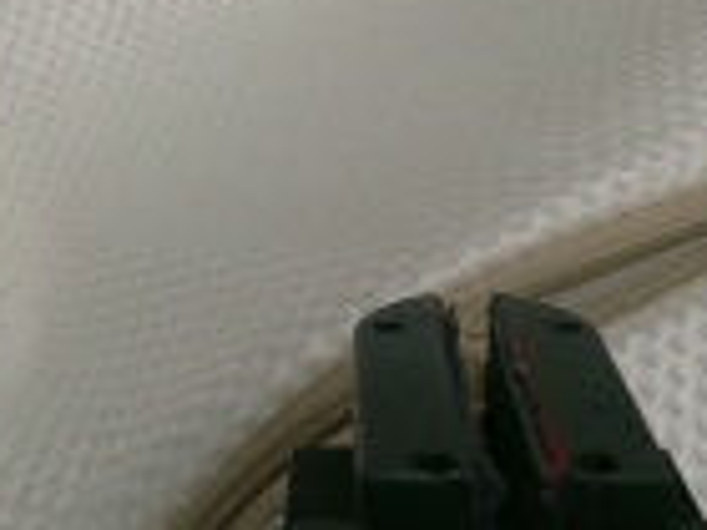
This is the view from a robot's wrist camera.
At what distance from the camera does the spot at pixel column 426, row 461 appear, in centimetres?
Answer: About 8.3 centimetres
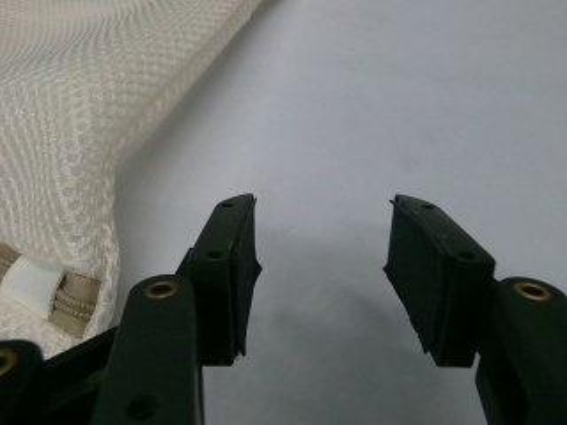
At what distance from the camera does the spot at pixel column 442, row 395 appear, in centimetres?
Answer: About 10.4 centimetres
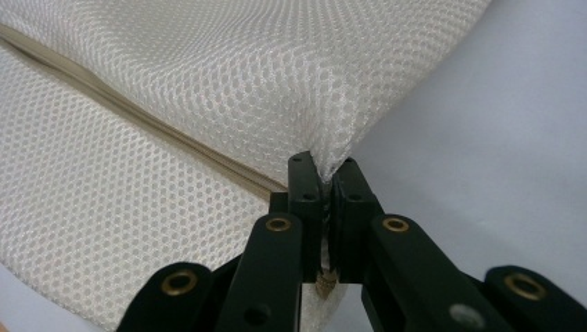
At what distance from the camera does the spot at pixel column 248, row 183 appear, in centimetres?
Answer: About 14.2 centimetres
